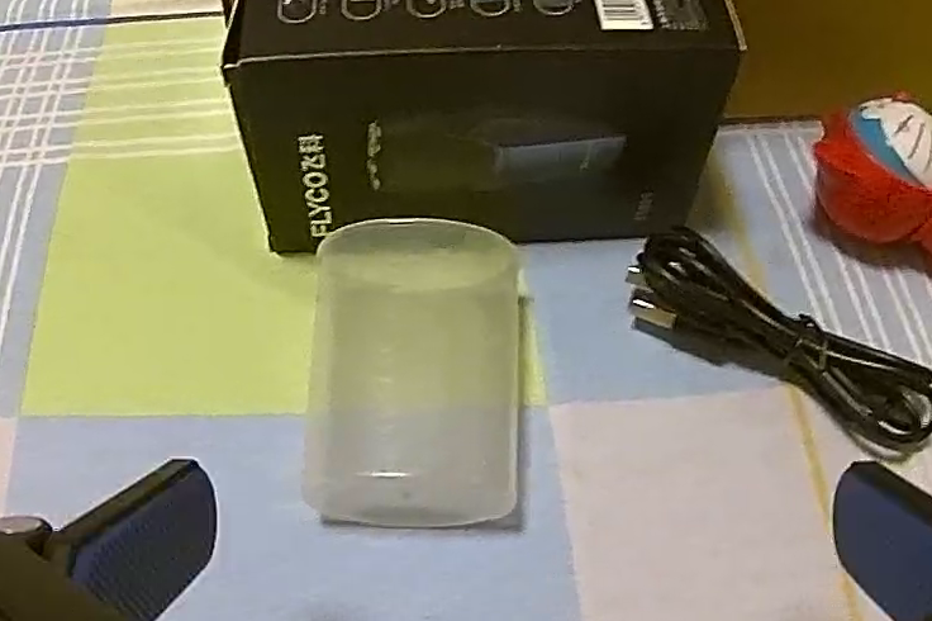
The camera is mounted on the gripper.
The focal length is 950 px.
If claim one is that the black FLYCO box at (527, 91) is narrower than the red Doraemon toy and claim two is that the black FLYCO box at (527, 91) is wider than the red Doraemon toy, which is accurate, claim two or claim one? Claim two
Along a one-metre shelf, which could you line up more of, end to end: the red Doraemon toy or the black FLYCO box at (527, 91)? The red Doraemon toy
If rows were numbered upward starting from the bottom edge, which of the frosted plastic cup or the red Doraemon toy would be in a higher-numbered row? The red Doraemon toy
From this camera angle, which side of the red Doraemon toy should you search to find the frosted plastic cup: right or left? Left
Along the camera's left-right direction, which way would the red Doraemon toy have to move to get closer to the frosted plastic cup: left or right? Left
